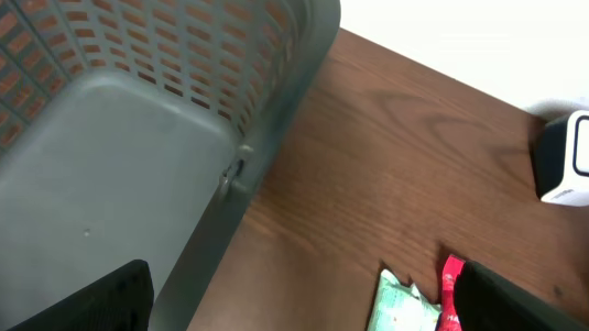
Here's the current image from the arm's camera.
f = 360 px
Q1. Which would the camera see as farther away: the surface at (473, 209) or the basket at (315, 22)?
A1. the surface at (473, 209)

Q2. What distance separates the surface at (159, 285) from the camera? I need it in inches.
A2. 15.6 in

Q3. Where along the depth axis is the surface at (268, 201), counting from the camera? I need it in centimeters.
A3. 45.4 cm

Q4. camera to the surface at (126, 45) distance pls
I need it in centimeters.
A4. 40.2 cm

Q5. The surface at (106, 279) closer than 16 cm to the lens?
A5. yes

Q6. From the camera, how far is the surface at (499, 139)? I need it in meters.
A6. 0.552 m

